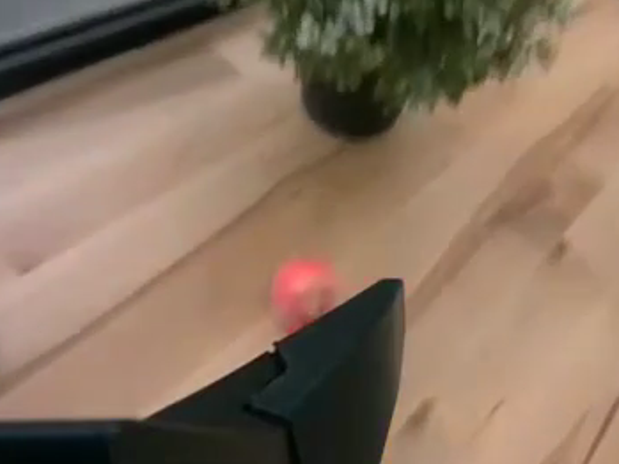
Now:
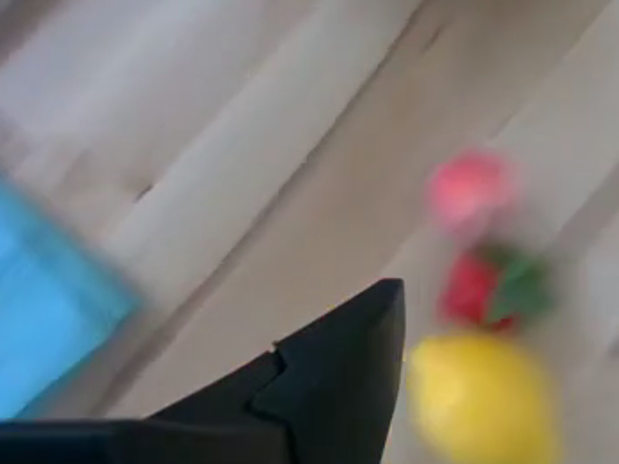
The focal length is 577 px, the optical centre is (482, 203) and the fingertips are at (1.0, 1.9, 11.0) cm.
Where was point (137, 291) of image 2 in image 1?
out of view
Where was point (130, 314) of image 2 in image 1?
out of view
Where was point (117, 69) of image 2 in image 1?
[38, 185]
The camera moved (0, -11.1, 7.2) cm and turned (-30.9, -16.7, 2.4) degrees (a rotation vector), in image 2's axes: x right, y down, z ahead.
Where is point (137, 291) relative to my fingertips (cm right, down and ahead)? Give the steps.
Same point in image 1: out of view, so can't triangulate
Depth ≈ 21.3 cm
Right of the camera ≈ -12.9 cm
Down from the camera ≈ 3.3 cm
Offset = (right, down, depth) - fingertips = (-12.9, 3.3, 21.3) - (1.0, 1.9, 11.0) = (-13.9, 1.4, 10.3) cm
Between the fingers? no
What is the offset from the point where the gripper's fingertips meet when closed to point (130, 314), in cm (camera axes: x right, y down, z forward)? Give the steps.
Same point in image 1: out of view, so can't triangulate
Depth ≈ 21.0 cm
Right of the camera ≈ -13.0 cm
Down from the camera ≈ 4.1 cm
Offset = (right, down, depth) - fingertips = (-13.0, 4.1, 21.0) - (1.0, 1.9, 11.0) = (-14.0, 2.2, 10.0) cm
Between the fingers? no
